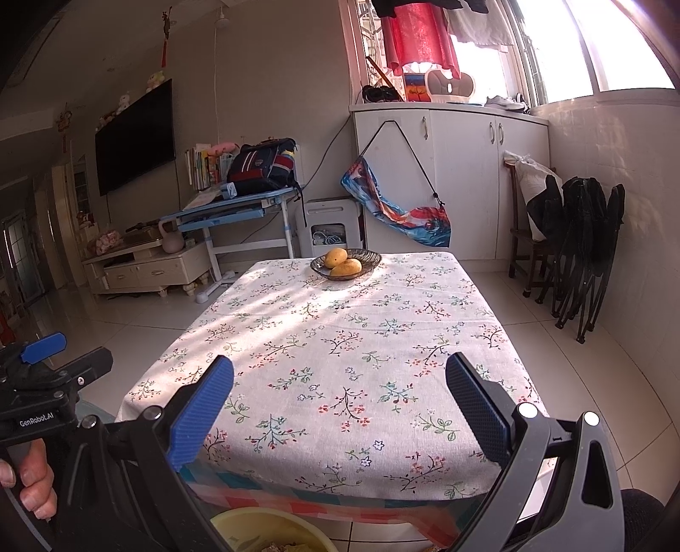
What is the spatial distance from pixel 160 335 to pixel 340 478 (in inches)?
55.85

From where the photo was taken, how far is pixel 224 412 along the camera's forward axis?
0.232 metres

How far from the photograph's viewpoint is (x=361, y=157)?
1.244m

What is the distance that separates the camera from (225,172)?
4.823 feet

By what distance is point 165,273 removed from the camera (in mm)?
1537

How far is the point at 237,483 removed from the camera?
0.259 m

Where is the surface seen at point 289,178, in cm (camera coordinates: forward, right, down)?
(126.6, -26.5, -55.3)

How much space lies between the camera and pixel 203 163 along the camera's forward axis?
4.609 feet

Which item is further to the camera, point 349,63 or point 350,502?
point 349,63

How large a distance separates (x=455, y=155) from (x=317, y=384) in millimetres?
1365

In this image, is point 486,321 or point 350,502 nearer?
point 350,502

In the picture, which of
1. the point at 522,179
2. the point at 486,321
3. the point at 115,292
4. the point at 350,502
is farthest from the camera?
the point at 115,292

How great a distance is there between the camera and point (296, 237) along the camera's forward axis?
61.16 inches

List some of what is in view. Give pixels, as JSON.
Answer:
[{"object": "dish", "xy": [367, 260]}]

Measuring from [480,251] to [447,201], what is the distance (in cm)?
35.9

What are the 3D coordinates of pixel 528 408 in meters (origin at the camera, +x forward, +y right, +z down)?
(0.060, 0.060, 0.039)

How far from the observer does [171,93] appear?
126.3cm

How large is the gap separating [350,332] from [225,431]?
0.693 feet
